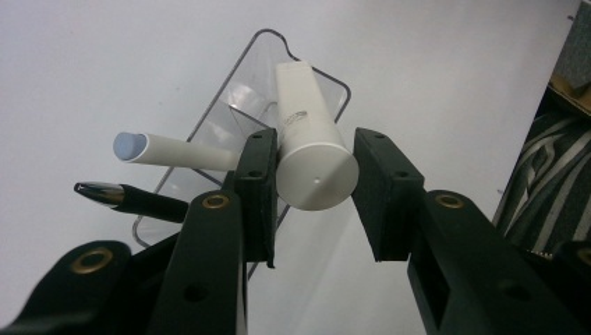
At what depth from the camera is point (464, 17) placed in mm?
278

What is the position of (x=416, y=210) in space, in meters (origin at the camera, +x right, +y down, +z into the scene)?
(0.028, 0.010, 0.068)

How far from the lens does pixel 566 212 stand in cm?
26.7

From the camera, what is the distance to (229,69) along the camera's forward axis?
264 millimetres

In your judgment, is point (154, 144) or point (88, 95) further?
point (88, 95)

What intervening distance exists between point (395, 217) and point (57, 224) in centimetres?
27.6

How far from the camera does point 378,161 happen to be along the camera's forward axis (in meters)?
0.074

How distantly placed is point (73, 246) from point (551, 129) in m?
0.481

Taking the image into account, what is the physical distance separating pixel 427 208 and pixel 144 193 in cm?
11.7

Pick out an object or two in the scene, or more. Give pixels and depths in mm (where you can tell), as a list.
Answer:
- pen [131, 200]: 126 mm
- white tube [307, 140]

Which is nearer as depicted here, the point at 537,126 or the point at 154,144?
the point at 154,144

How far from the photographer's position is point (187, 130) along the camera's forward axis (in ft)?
0.837

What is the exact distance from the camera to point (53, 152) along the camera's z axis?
0.249 m

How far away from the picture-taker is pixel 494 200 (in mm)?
253

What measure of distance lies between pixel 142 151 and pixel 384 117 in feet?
0.664

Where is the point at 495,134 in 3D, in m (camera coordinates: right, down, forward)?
(0.176, -0.028, 0.262)

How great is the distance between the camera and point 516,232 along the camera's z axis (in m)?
0.283

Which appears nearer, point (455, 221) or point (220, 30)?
point (455, 221)
